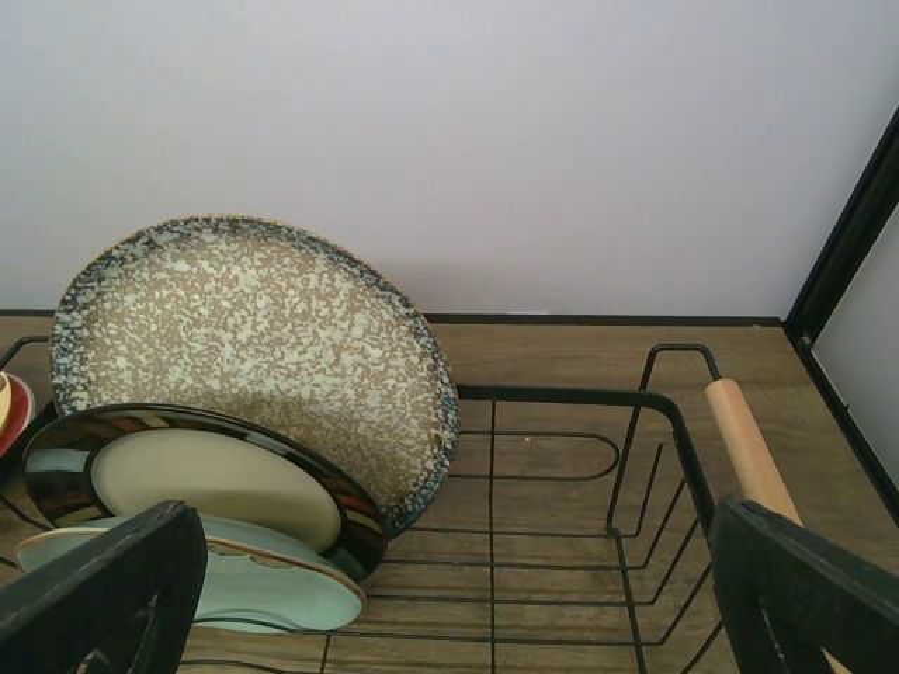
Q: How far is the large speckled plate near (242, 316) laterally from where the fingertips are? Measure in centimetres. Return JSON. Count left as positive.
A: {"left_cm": 13.4}
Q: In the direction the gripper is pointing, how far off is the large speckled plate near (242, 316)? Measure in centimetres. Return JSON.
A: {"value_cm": 24.5}
